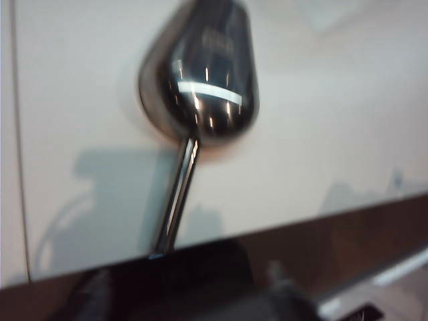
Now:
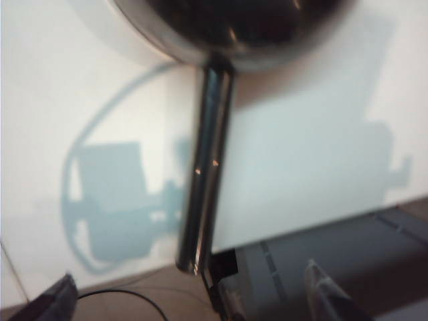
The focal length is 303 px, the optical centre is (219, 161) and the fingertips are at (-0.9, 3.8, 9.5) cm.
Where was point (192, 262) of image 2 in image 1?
[163, 243]
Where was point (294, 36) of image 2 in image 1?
[229, 130]
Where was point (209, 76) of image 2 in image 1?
[188, 144]
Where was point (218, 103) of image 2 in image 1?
[191, 157]
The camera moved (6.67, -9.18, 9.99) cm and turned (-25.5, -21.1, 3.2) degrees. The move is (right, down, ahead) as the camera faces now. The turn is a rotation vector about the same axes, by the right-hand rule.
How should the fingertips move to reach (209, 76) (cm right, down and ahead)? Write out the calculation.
In image 1: (188, 144)
Lens distortion: small
With the camera's turn undone = (188, 144) rotated by (25.5, 21.1, -3.2) degrees = (302, -11)
Parallax in x = 302 - 209 = 93 px
Pixels from centre = 302 - 219 = 83 px
Depth = (focal length × move right - pixels from centre × move ahead) / parallax = (303 × 6.67 - 83 × 9.99) / 93 = (2021.01 - 829.17) / 93 = 1191.84 / 93 = 12.8 cm
Right of the camera = (x - centre x) × depth / focal length = (209 - 219) × 12.8 / 303 = -0.4 cm
Down from the camera = (y - centre y) × depth / focal length = (76 - 161) × 12.8 / 303 = -3.6 cm
From the fingertips = (right, down, depth) - fingertips = (-0.4, -3.6, 12.8) - (-0.9, 3.8, 9.5) = (0.5, -7.4, 3.3) cm
Would closing now pinch that exact spot? no
